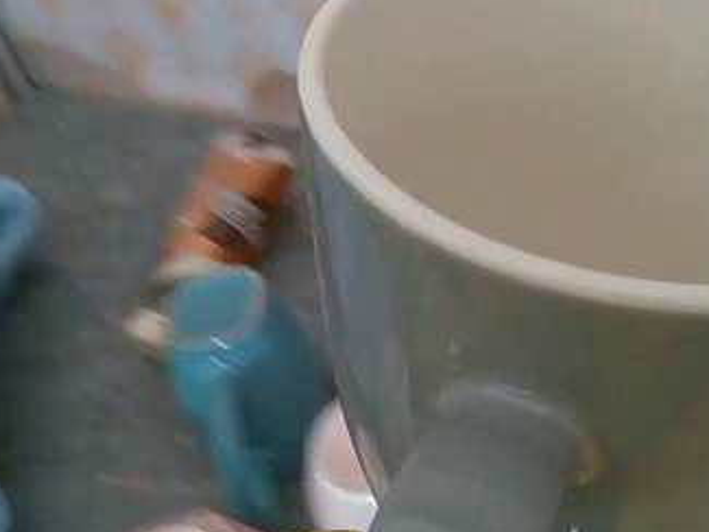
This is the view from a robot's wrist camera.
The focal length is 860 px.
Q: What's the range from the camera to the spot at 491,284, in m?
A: 0.074 m.
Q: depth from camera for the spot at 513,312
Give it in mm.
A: 75 mm.
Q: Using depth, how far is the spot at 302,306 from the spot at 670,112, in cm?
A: 43.3 cm.
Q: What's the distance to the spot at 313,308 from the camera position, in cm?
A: 54.9 cm.
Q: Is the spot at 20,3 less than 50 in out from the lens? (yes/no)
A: Yes.
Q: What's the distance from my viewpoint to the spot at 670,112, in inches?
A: 5.2 in.
